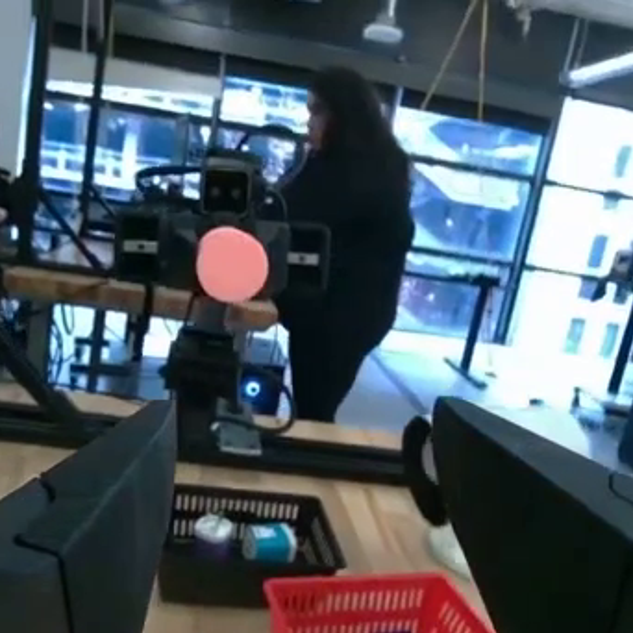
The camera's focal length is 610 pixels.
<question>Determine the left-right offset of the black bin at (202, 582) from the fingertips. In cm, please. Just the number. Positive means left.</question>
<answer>+5.5</answer>
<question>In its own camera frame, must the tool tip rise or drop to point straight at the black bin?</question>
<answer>down</answer>
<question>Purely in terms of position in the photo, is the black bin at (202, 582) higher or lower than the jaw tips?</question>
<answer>lower</answer>
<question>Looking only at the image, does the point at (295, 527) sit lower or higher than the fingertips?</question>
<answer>lower</answer>
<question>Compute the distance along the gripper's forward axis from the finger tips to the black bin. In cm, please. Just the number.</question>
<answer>26.9</answer>
